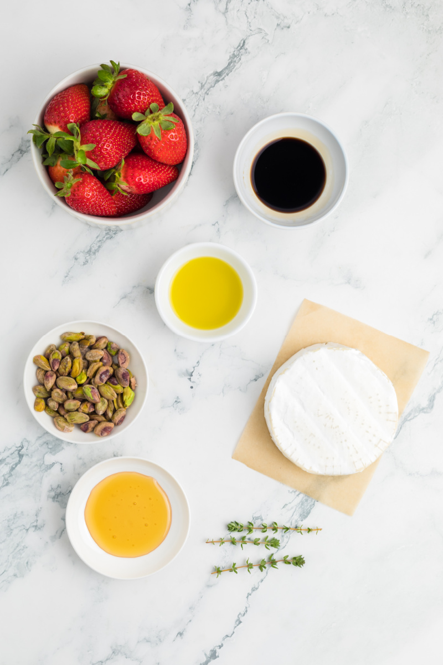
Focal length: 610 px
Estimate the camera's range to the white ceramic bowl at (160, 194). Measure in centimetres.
50.3cm
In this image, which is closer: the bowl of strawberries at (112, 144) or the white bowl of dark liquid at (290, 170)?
The bowl of strawberries
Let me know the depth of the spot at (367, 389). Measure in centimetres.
52.6cm
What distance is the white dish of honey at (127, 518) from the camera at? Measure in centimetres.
53.1cm
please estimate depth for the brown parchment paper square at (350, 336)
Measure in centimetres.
54.5cm
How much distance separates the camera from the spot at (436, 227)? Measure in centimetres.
54.6cm
